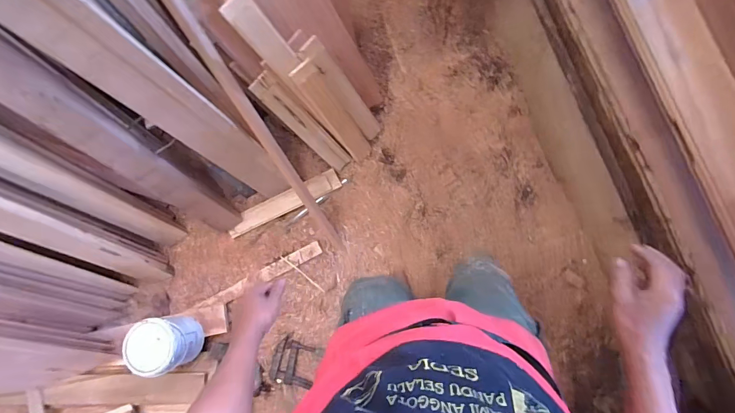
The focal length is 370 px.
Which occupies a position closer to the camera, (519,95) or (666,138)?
(666,138)

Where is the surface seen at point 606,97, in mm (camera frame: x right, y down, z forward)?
(483, -221, 752)

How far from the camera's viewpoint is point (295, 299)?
151.4cm

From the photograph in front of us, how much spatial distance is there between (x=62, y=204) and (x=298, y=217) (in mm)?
826

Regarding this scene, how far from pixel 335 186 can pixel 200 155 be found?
0.497 meters

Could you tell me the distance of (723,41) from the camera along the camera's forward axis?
0.607 meters

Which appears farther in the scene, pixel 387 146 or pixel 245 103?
pixel 387 146

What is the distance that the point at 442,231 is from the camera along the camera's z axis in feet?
4.799

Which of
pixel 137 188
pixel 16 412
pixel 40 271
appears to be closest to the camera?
pixel 137 188

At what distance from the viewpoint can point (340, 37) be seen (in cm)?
118.4

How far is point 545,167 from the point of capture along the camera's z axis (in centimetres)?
137.9

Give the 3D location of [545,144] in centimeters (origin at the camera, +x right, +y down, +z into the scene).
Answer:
(64.5, -22.4, 134.8)

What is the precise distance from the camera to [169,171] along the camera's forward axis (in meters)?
1.291

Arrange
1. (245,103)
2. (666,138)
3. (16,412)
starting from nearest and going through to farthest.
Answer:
(666,138)
(245,103)
(16,412)

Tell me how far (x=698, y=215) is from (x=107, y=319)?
2027mm

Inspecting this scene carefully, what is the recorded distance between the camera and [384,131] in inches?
57.46

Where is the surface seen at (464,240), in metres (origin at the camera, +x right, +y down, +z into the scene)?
(0.379, 0.131, 1.456)

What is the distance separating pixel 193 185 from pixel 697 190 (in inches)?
55.86

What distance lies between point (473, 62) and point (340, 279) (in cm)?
96.9

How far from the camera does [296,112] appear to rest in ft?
3.963

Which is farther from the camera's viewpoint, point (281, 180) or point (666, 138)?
point (281, 180)

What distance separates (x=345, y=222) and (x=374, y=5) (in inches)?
35.81

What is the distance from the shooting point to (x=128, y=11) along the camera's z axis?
1023 mm
